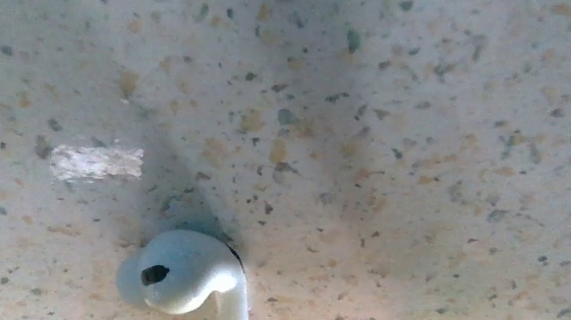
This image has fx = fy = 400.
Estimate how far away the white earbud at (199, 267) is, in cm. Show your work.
Real size ≈ 1.5 cm
Edge pixels: (179, 314), (213, 236)
Apparent size = √((213 - 179)² + (314 - 236)²) = 85 px
Distance from the camera = focal length × real size / apparent size = 400 × 1.5 / 85 = 7.1 cm
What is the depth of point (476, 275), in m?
0.087
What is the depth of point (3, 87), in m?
0.063
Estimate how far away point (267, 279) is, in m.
0.086
